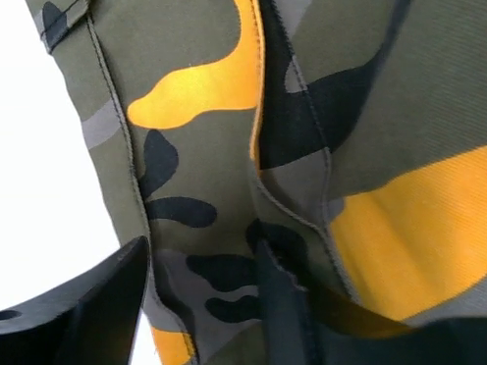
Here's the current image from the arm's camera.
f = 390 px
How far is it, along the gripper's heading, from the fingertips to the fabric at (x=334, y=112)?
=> Approximately 1.4 centimeters.
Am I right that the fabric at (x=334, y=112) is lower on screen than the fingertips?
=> No.
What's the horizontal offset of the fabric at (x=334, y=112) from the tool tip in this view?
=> Roughly 4.1 centimeters to the right for the fabric at (x=334, y=112).
